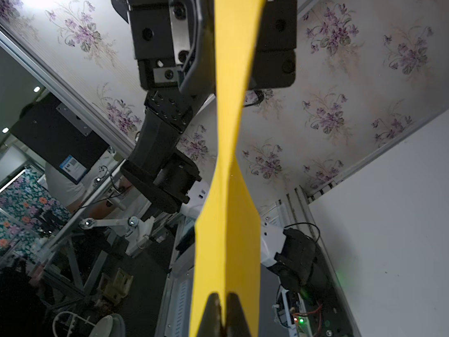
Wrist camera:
Q1. tell me up or down in the wrist image to point at the strip @ (231, 76)
A1. up

